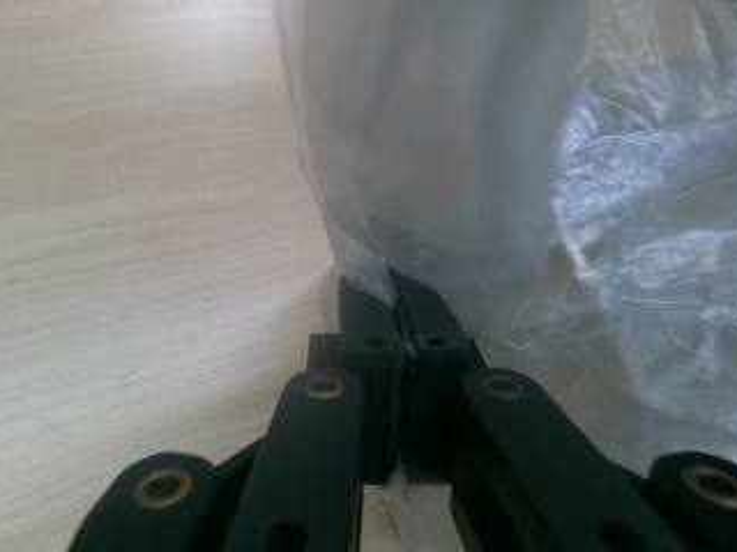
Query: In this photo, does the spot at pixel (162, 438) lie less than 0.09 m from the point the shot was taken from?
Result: nope
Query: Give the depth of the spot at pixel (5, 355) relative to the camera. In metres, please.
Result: approx. 0.170 m
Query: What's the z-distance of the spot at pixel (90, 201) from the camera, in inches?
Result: approx. 8.0 in
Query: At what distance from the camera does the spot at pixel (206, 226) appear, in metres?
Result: approx. 0.218 m
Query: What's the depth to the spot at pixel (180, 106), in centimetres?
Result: approx. 23.7 cm
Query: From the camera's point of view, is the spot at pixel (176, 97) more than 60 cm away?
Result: nope
